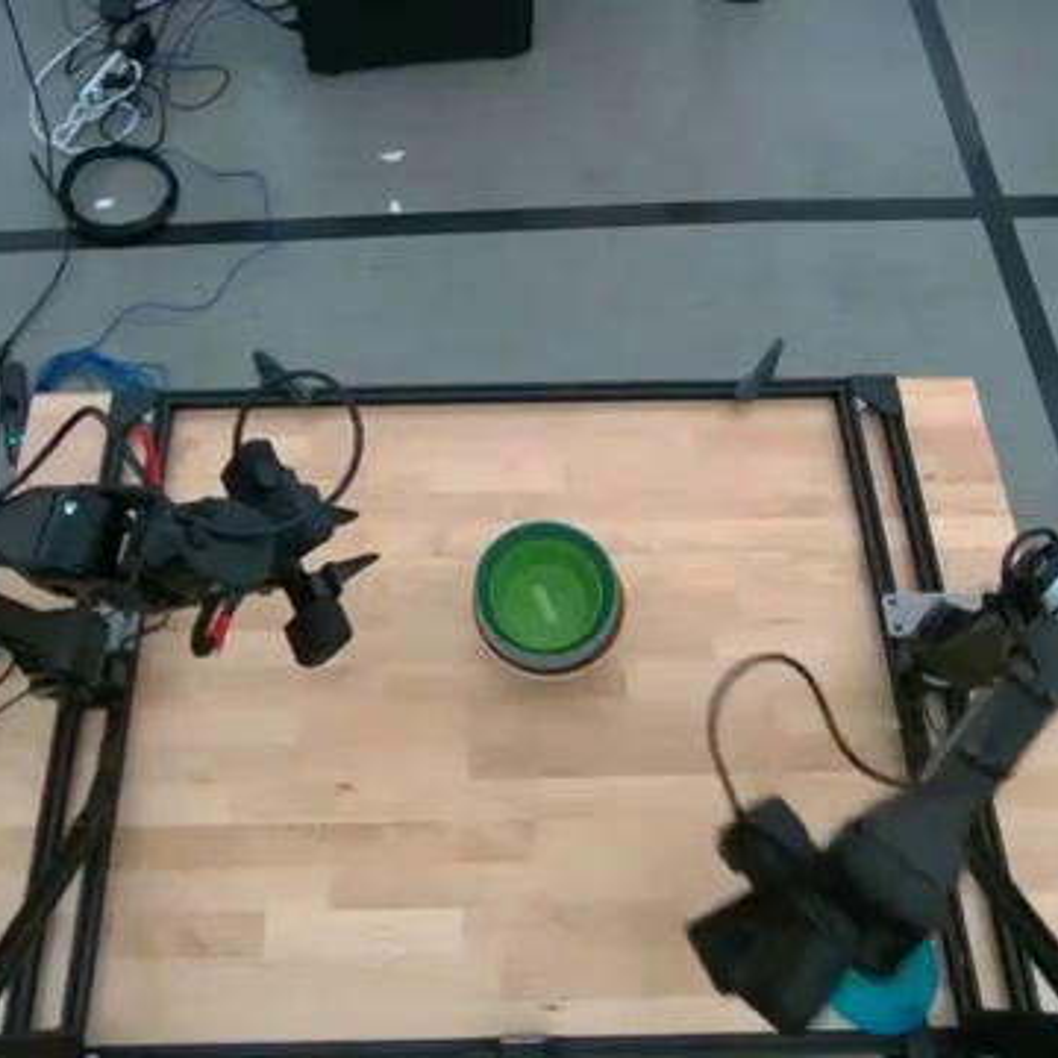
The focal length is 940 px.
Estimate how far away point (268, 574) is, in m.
0.718
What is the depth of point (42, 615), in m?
0.888
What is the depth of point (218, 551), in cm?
62.1
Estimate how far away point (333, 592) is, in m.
0.751
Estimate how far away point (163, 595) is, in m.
0.673
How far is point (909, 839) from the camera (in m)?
0.584
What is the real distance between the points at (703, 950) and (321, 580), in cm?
41.3
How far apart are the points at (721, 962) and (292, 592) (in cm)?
43.8
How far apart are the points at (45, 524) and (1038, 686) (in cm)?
66.6
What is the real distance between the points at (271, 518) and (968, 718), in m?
0.502
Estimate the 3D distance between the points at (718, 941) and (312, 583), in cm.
41.9
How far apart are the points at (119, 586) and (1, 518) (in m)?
0.101
